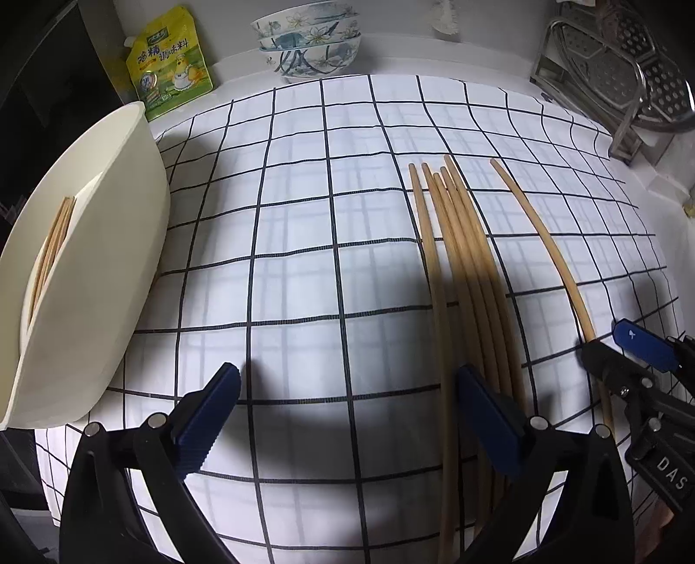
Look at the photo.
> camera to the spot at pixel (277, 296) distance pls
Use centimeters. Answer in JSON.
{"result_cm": 13.3}
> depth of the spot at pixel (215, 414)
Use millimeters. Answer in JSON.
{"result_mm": 82}
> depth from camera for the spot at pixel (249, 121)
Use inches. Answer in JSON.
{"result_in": 7.9}
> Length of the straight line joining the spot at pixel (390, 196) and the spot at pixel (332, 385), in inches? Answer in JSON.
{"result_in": 4.5}
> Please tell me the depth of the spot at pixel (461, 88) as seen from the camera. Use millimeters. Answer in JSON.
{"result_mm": 186}
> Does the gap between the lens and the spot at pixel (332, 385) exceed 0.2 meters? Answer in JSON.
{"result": false}
